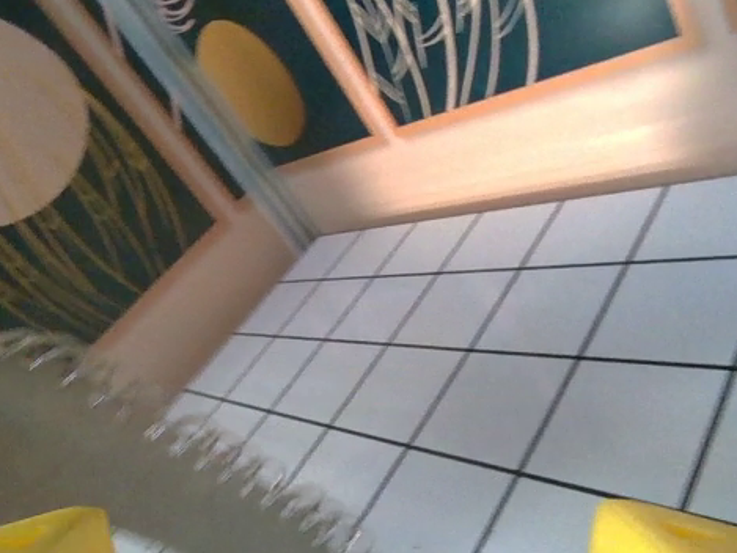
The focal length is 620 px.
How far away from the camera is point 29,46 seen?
2.415ft

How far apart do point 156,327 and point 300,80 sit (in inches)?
14.50

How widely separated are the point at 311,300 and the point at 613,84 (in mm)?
409

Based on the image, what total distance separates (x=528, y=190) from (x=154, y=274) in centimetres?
48.7

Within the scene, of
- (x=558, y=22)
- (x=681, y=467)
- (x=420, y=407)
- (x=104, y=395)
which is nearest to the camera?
(x=104, y=395)

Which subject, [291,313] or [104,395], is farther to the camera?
[291,313]

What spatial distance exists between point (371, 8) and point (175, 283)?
436mm

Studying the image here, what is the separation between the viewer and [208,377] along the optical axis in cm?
76.6

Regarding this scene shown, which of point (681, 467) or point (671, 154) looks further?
point (671, 154)

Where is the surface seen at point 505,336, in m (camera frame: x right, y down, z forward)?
(0.111, 0.050, 0.511)

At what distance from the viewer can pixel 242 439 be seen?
610mm

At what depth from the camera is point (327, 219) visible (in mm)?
925

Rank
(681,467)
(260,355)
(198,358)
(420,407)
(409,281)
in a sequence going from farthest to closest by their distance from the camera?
1. (198,358)
2. (260,355)
3. (409,281)
4. (420,407)
5. (681,467)

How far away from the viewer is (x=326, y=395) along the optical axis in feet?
1.938

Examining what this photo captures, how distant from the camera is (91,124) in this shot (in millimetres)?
780

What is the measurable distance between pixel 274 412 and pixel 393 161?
335mm

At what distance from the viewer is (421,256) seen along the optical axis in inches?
27.47

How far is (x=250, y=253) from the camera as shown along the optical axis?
916mm

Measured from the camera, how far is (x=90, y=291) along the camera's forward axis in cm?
76.4

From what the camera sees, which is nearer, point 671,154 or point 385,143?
point 671,154

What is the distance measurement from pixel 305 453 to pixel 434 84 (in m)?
0.388

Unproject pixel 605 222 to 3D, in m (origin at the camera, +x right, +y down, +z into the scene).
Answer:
(0.207, -0.047, 0.556)

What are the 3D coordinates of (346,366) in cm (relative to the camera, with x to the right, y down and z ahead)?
(-2.2, 8.9, 60.9)
